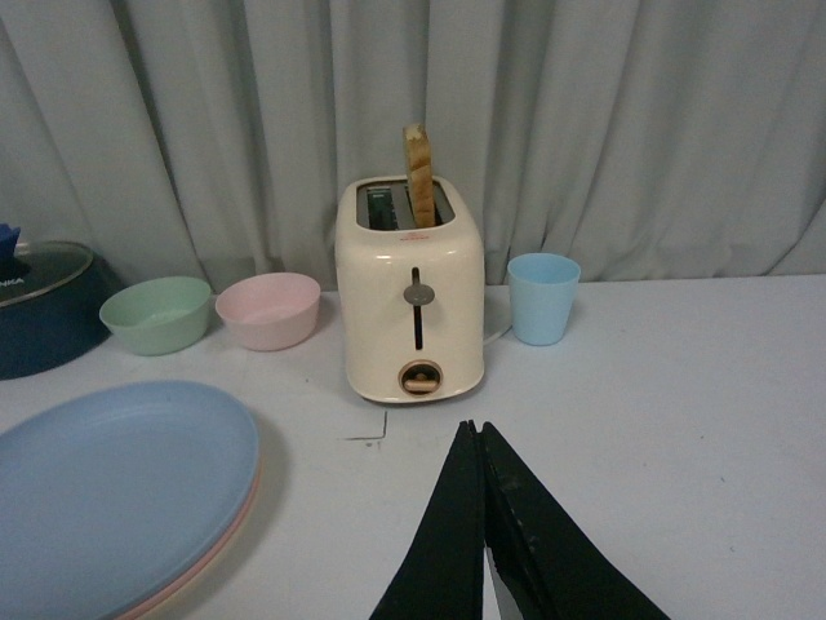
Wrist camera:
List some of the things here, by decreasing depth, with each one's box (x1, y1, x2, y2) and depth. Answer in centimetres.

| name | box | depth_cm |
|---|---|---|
| pink bowl | [216, 273, 320, 351] | 63.4 |
| green bowl | [99, 276, 212, 355] | 63.3 |
| glass pot lid | [0, 242, 94, 309] | 55.6 |
| dark blue pot | [0, 242, 121, 380] | 53.1 |
| light blue cup | [507, 253, 581, 345] | 52.6 |
| bread slice | [403, 124, 436, 227] | 44.3 |
| blue plate | [0, 381, 258, 620] | 39.7 |
| cream toaster | [336, 176, 484, 403] | 39.3 |
| pink plate | [117, 466, 261, 620] | 29.1 |

